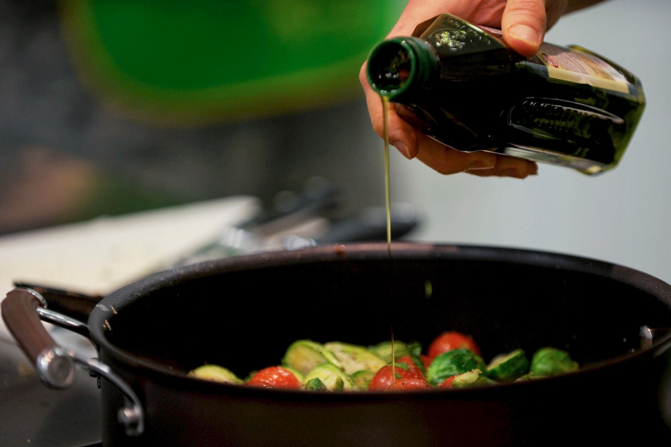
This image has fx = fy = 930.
Q1. Range to the olive oil bottle at pixel <508, 95>?
(A) 21.8 cm
(B) 100.1 cm
(C) 46.8 cm
(D) 10.2 cm
A1. C

Q2. So how far is the red tomato at pixel <400, 372> from the olive oil bottle at pixel <508, 95>?
(A) 15.4 cm
(B) 9.0 cm
A2. A

Q3. Report the depth value at the brussels sprout at pixel <354, 357>.
(A) 111.9 cm
(B) 53.0 cm
A3. B

Q4. distance from camera to the red tomato at pixel <400, 372>?
(A) 33.1 cm
(B) 48.6 cm
A4. B

Q5. How far do you reckon the surface at <582, 135> is from the brussels sprout at pixel <354, 357>?
(A) 8.6 cm
(B) 12.4 cm
(C) 25.5 cm
(D) 17.8 cm
A5. D

